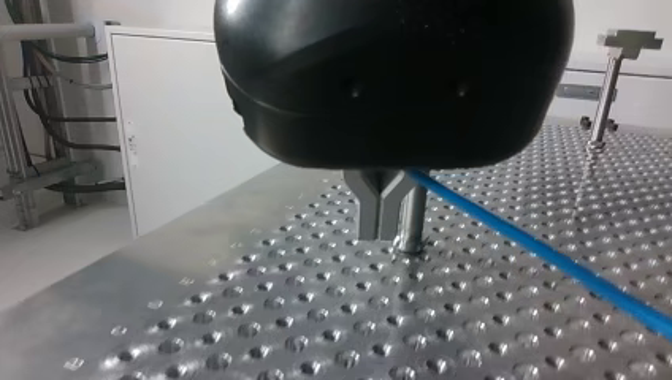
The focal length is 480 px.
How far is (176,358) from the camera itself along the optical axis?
0.168m

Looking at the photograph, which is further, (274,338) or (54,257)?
(54,257)

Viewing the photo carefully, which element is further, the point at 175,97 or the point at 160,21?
the point at 160,21

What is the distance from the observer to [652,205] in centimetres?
34.3

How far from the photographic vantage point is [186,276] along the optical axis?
21.9 cm

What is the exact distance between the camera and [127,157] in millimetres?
1541

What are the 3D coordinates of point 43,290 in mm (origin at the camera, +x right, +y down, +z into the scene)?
(-125, 36, 203)

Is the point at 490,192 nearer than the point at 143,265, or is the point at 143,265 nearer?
the point at 143,265

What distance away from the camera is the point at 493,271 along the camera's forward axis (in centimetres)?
23.9

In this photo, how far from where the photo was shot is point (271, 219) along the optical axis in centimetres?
28.4

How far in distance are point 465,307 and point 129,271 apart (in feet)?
0.496

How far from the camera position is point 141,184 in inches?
61.23

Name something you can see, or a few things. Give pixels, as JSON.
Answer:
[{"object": "cable", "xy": [547, 257]}]

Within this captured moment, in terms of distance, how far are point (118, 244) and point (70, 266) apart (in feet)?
0.555

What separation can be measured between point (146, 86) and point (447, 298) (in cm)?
140.6

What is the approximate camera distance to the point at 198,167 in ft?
4.742

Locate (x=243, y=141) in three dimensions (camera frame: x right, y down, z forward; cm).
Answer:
(-27.7, -17.9, 135.8)

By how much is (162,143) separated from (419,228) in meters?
1.363
